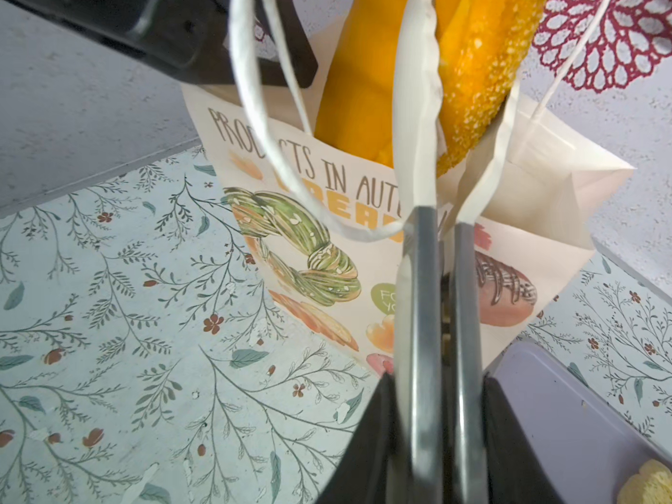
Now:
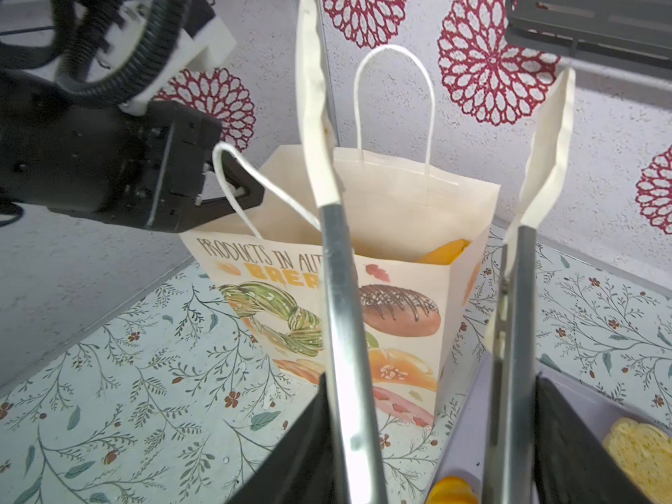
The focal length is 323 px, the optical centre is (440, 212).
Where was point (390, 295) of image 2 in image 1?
[478, 272]
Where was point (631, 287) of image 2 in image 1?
out of view
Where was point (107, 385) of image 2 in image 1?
[63, 267]
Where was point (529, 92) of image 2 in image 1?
[634, 59]
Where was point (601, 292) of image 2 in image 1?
[640, 309]
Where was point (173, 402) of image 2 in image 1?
[141, 308]
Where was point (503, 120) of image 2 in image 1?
[587, 85]
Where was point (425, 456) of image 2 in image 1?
hidden
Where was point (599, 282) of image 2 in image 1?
[639, 298]
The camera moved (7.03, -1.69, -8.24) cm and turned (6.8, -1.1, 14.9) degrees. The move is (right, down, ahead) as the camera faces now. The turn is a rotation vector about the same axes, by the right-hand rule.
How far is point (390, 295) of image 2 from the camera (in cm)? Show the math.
Match in image 1: (478, 272)
Lens distortion: small
Without the rotation = (478, 272) rotated by (-6.8, 1.1, -14.9) degrees = (505, 299)
Shift in x = 505 − 390 = 115 px
Pixels from centre = 505 − 440 = 65 px
Depth = (focal length × move right − pixels from centre × move ahead) ÷ shift = (323 × 7.03 − 65 × (-8.24)) ÷ 115 = (2270.69 − (-535.6)) ÷ 115 = 2806.29 ÷ 115 = 24.4 cm
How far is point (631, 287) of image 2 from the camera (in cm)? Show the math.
Match in image 1: out of view, so can't triangulate
Depth ≈ 56.0 cm
